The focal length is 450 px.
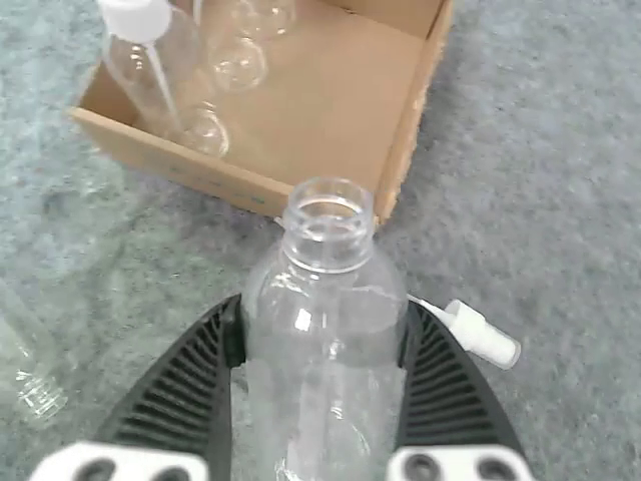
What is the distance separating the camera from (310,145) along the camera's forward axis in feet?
0.92

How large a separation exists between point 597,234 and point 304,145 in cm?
18.7

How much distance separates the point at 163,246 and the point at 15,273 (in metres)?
0.08

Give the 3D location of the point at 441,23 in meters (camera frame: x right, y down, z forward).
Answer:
(0.062, -0.122, 0.255)

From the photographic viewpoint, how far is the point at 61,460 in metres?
0.07

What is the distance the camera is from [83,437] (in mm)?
229

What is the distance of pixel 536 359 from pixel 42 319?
10.72 inches

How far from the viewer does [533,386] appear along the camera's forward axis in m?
0.25

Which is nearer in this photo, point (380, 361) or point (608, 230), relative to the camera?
point (380, 361)

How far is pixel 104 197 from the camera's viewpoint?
26.1 cm

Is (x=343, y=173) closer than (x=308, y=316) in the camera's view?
No

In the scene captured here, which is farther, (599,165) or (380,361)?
(599,165)

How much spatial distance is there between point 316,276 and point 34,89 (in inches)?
10.26

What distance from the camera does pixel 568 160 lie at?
28.8 cm

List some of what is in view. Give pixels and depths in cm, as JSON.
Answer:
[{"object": "uncapped bottle", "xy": [323, 292], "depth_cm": 11.6}]

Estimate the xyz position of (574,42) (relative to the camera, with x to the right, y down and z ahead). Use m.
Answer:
(0.167, -0.136, 0.309)

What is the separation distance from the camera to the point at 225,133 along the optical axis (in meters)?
0.28

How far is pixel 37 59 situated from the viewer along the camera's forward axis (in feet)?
0.93
